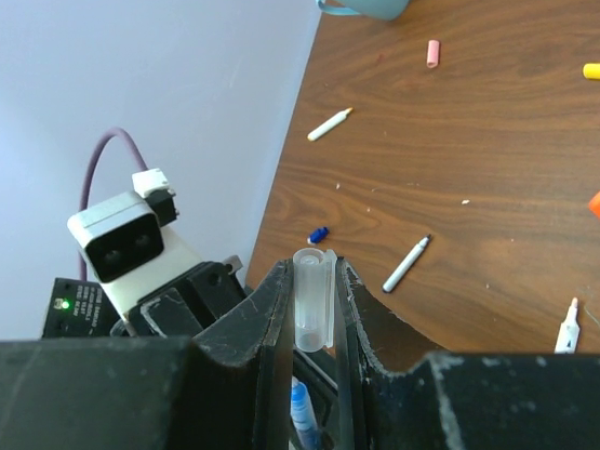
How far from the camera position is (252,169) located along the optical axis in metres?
0.832

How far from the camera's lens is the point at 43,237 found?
0.695 m

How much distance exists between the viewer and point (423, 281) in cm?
44.5

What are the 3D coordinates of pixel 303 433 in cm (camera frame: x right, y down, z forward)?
(0.2, 9.2, 19.0)

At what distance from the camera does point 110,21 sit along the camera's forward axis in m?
0.676

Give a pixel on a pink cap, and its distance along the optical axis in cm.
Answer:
[432, 53], 49.3 cm

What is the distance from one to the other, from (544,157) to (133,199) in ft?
1.076

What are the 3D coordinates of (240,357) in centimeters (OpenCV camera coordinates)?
(-0.9, 2.1, 6.9)

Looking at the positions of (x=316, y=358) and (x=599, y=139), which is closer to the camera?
(x=599, y=139)

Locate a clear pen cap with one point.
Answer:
[314,302]

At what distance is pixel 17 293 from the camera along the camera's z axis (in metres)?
0.695

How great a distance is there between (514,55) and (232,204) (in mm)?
559

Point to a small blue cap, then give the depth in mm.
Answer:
(317,235), 620 mm

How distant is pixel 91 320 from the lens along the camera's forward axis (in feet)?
1.011

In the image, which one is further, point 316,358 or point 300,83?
point 300,83

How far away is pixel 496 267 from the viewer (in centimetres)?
37.4

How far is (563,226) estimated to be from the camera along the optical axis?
330mm

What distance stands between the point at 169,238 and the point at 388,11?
1.550ft

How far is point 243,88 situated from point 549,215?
23.71 inches

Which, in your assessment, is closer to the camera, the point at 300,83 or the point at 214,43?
the point at 214,43
